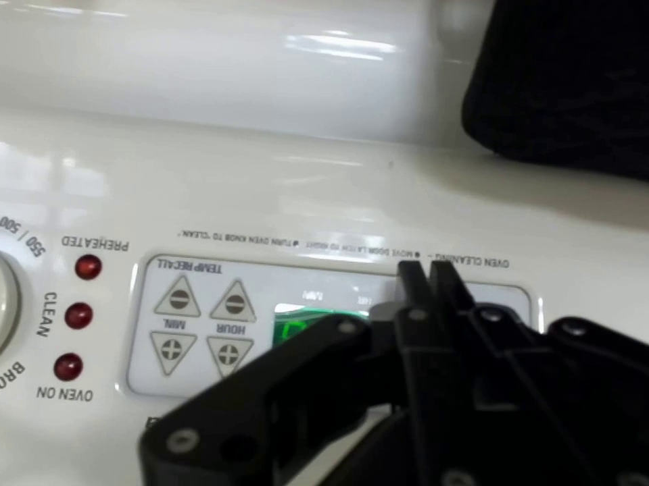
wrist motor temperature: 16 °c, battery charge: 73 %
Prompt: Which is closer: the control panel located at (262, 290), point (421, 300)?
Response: Point (421, 300)

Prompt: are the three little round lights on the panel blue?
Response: no, they're red

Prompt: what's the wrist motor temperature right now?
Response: the wrist motor is at 16 °c.

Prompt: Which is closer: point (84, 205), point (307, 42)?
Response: Point (84, 205)

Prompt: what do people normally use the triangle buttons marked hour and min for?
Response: setting the time

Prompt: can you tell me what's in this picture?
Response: it's an upside-down close-up of a white oven's control panel with buttons, indicator lights and a partly hidden display, with a black gripper in front and a dark object in the top right corner.

